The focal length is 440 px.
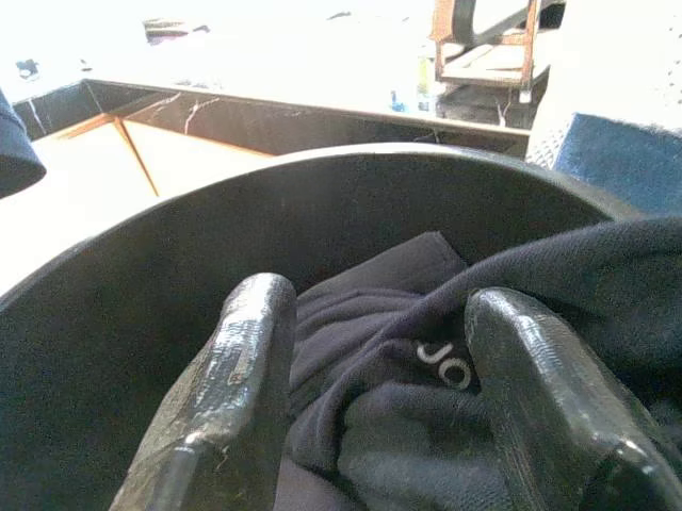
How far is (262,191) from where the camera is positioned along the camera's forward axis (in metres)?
0.259

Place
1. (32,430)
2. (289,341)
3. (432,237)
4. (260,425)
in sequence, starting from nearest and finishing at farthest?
(260,425), (289,341), (32,430), (432,237)

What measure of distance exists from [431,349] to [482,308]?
32mm

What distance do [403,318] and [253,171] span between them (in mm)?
159

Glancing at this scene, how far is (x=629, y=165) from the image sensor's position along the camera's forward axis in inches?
10.57

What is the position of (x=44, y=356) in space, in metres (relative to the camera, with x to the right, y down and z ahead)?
(-0.144, 0.049, 0.208)

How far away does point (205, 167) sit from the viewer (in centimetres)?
89.8

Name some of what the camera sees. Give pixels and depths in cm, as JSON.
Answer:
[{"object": "dark clothes", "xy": [425, 405], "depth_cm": 10.9}]

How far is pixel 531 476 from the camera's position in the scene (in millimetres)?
68

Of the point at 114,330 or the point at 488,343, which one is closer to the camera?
the point at 488,343

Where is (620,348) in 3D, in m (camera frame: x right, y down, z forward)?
(0.056, 0.019, 0.087)

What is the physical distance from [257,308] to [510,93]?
1.528 ft

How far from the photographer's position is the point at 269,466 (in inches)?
2.53

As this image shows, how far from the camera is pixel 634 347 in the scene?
8.5 cm

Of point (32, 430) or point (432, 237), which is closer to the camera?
point (32, 430)

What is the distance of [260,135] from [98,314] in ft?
1.708

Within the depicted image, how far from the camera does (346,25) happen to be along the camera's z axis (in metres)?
0.898

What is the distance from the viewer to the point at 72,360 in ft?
0.726
